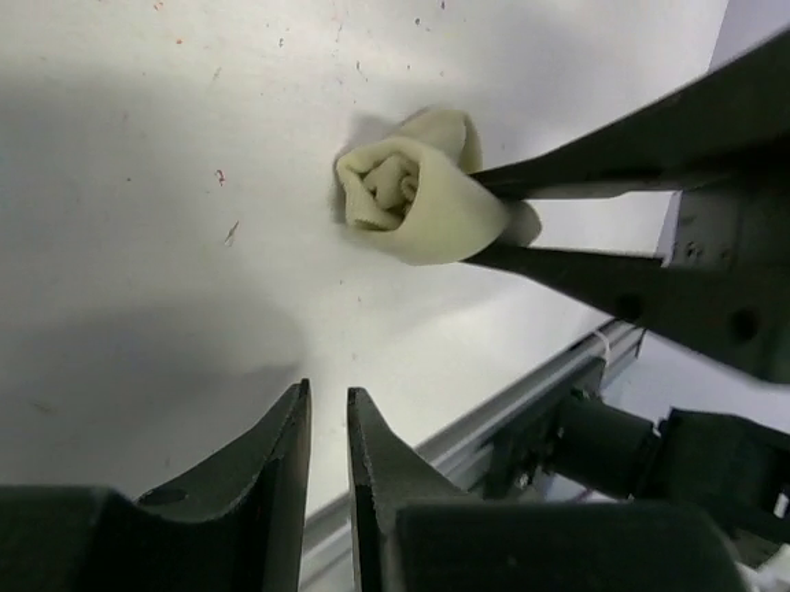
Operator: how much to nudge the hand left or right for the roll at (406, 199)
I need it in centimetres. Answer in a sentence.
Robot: The lateral shift required before the jaws line up with the roll at (406, 199) is 2.2 cm to the right.
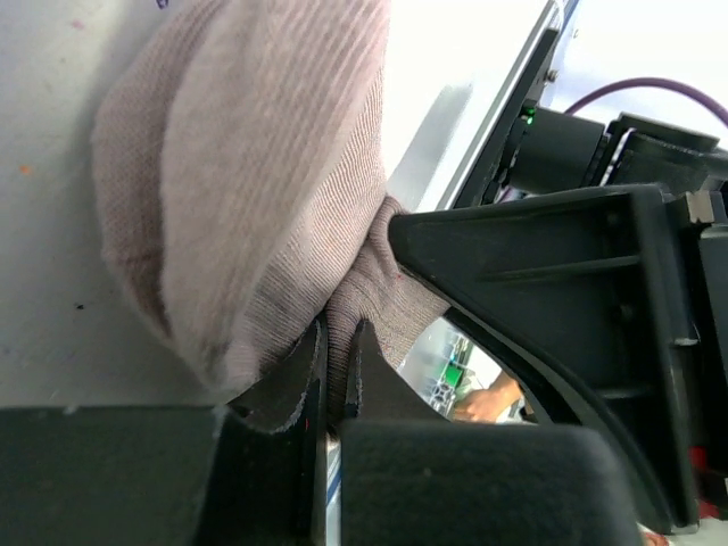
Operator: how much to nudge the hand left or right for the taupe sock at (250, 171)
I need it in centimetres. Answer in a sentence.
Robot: The lateral shift required before the jaws line up with the taupe sock at (250, 171) is 1.6 cm to the left.
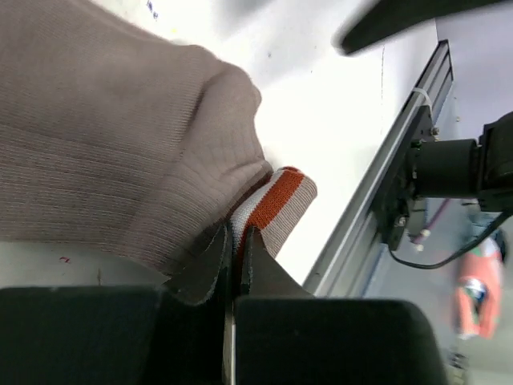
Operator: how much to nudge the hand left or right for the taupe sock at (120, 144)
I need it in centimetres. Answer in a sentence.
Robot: The lateral shift required before the jaws line up with the taupe sock at (120, 144) is 4.4 cm to the left.
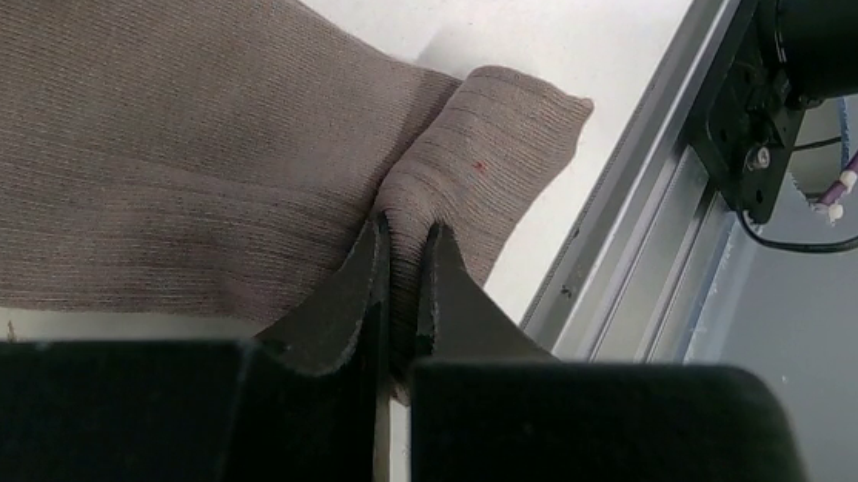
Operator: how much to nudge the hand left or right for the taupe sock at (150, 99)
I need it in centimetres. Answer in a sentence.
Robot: The lateral shift required before the jaws line up with the taupe sock at (150, 99) is 5.5 cm to the left.
